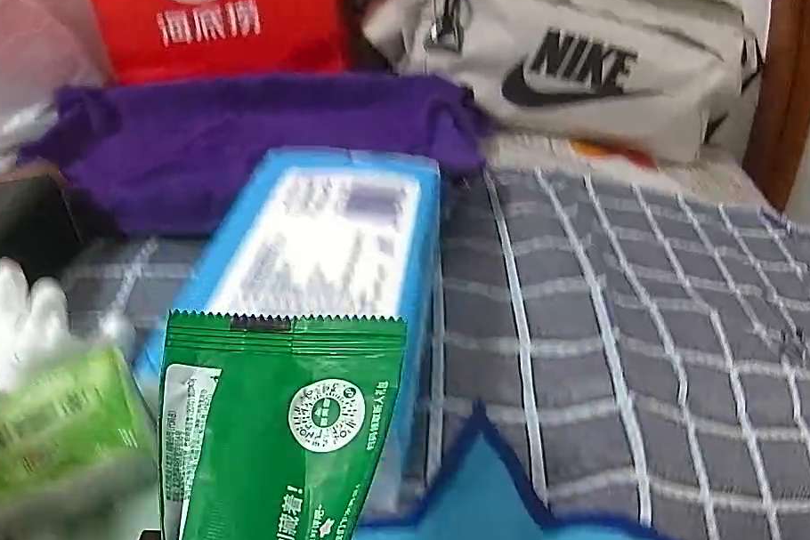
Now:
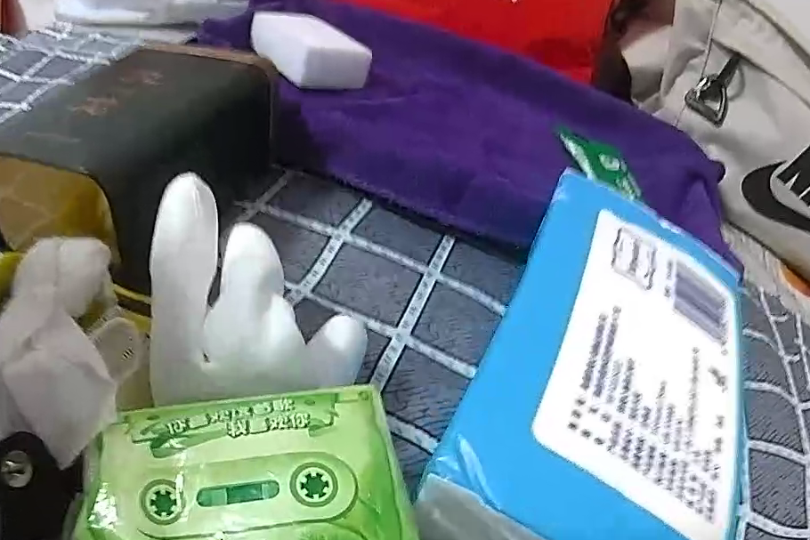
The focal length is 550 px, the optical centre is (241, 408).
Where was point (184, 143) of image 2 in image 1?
[1, 246]
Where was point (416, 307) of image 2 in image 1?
hidden
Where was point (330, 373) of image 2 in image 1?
[94, 347]
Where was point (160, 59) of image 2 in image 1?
out of view
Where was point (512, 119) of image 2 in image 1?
[278, 129]
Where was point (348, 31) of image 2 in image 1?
[130, 113]
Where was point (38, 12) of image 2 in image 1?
out of view
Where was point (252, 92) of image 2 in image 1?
[43, 194]
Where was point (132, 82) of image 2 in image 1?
out of view
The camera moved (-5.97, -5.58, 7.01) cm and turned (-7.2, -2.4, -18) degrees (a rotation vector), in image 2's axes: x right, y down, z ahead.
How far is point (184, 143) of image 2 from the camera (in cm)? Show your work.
Same point in image 1: (1, 246)
Lens distortion: too large to triangulate
Depth ≈ 18.3 cm
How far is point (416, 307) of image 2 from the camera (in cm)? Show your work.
Same point in image 1: hidden, so can't triangulate
Depth ≈ 20.5 cm
